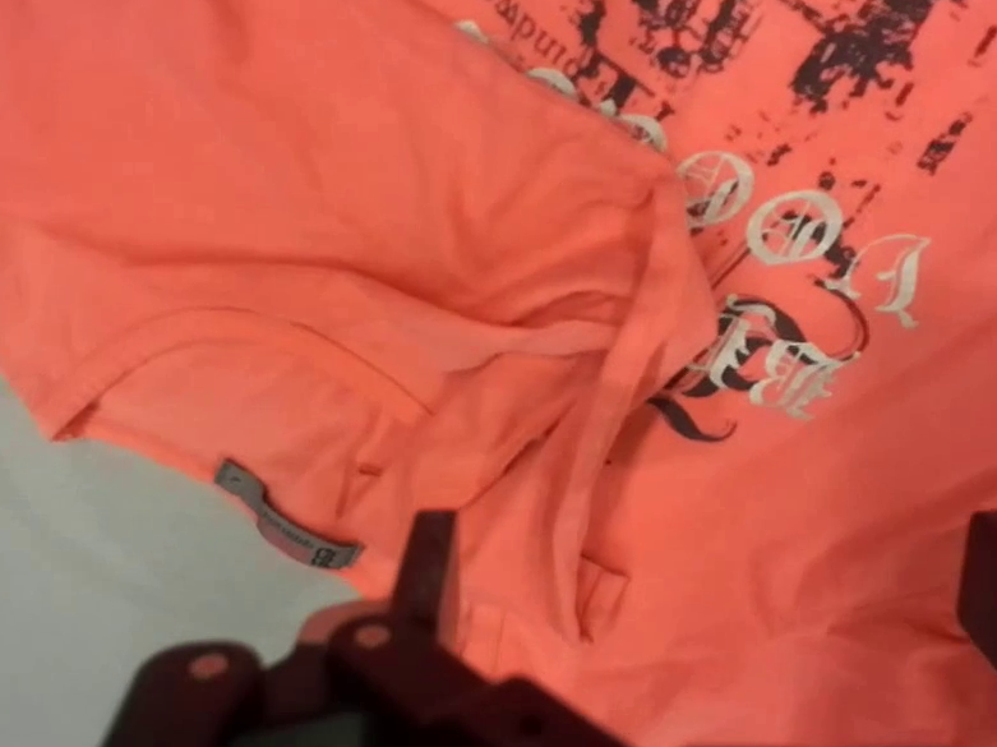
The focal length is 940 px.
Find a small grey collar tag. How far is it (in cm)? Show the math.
Position in the image: (313, 549)
Edges: (215, 477), (348, 566)
Size in the image = sqrt((348 - 215)^2 + (566 - 477)^2) = 160 px
Real size: about 6.0 cm
Depth = focal length * real size / size in the image = 940 * 6.0 / 160 = 35.2 cm
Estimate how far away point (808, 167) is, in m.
0.265
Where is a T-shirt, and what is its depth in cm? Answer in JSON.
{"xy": [308, 262], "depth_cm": 30.5}
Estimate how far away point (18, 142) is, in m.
0.309
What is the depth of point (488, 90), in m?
0.265
